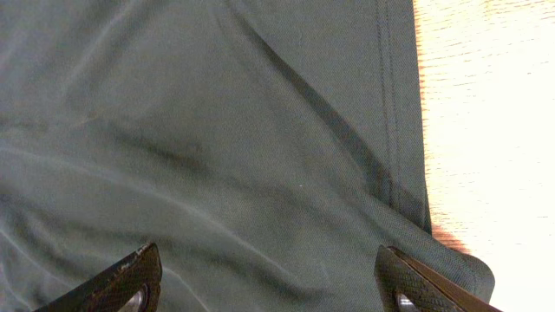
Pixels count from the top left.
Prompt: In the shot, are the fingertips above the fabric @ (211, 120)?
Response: No.

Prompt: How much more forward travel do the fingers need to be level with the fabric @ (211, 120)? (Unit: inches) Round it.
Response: 5 inches in the pointing direction.

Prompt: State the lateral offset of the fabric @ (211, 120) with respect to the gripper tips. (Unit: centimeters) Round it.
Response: About 5 centimeters to the left, I think.

